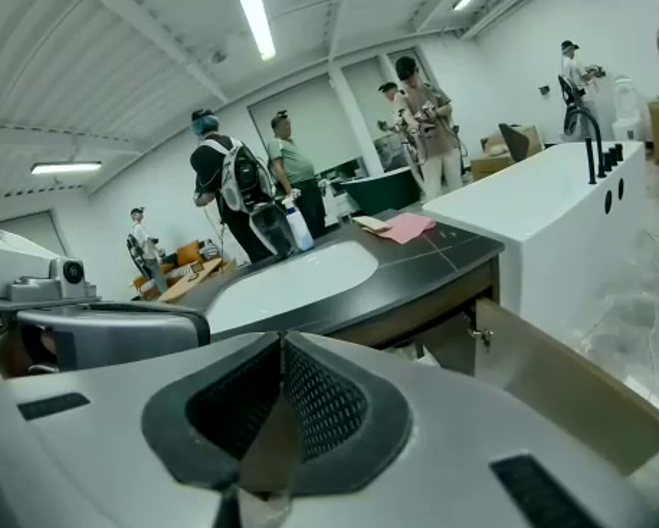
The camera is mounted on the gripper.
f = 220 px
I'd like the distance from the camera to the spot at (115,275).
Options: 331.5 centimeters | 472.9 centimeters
331.5 centimeters
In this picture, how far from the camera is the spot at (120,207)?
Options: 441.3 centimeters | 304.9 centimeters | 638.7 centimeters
304.9 centimeters
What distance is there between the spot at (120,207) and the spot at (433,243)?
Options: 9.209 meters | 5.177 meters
5.177 meters
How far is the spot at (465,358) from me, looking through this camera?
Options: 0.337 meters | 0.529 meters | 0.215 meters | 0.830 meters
0.529 meters
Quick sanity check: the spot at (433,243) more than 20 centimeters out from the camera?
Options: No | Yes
Yes
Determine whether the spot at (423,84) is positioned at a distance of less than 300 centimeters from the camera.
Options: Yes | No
Yes
